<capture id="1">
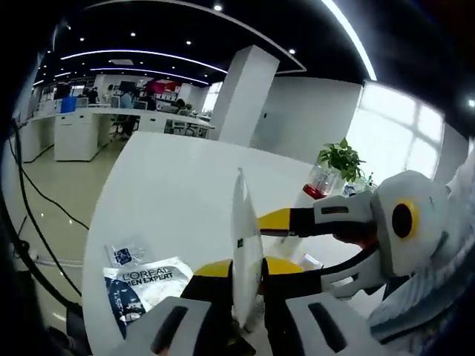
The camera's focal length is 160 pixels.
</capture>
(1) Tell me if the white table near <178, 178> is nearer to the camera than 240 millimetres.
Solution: No.
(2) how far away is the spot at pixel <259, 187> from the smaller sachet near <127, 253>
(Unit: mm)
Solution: Roughly 434 millimetres.
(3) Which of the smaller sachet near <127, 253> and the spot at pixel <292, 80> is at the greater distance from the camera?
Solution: I think the spot at pixel <292, 80>.
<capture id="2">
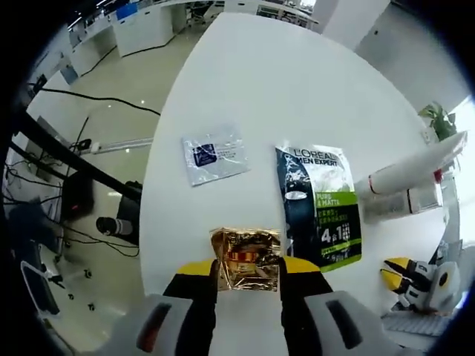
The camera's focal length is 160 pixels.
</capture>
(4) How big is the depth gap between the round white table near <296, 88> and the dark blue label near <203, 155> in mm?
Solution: It's 59 millimetres deeper.
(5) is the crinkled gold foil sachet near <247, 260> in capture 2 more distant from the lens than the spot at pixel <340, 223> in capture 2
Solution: No.
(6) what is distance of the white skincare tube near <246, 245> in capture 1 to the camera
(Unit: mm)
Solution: Looks like 94 millimetres.
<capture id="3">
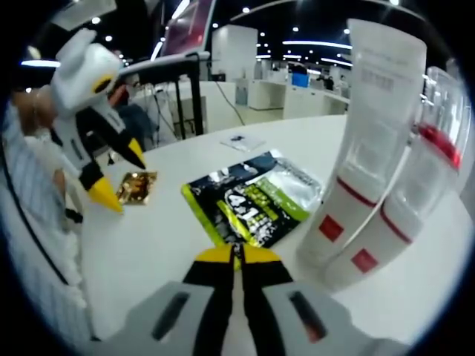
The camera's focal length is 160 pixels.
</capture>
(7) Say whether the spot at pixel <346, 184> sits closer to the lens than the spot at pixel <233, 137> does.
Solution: Yes.
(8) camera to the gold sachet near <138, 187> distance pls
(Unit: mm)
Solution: Estimated at 181 millimetres.
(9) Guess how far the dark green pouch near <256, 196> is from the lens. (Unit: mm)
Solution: The depth is 170 millimetres.
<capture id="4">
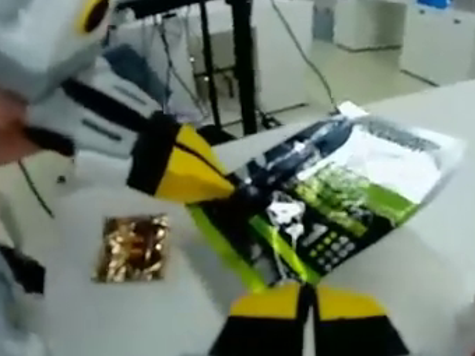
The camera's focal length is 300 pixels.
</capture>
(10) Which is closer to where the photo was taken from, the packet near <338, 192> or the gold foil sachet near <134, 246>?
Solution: The packet is closer.
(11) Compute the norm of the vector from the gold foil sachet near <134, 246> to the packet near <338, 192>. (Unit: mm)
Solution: approx 157 millimetres
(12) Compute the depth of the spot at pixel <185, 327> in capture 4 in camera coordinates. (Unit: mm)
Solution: Estimated at 163 millimetres.
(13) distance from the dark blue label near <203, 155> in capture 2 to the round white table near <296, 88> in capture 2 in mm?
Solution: They're about 196 millimetres apart.
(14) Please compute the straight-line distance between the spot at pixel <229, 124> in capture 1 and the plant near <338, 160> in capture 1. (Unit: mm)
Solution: Somewhere around 2122 millimetres.
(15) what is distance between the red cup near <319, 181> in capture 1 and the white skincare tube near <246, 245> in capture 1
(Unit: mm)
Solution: About 174 millimetres.
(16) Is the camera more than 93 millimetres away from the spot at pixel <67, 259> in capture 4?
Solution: Yes.
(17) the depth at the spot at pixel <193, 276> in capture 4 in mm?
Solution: Depth: 193 millimetres.
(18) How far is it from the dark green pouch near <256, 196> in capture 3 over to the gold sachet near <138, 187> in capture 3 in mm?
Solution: Close to 157 millimetres.
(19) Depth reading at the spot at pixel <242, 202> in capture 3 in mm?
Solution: About 163 millimetres.
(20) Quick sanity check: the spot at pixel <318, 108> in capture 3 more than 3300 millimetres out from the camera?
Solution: No.
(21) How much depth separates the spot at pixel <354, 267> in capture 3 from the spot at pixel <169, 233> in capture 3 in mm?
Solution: Depth difference is 70 millimetres.
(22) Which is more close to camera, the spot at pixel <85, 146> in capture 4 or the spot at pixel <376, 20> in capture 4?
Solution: The spot at pixel <85, 146> in capture 4, it seems.
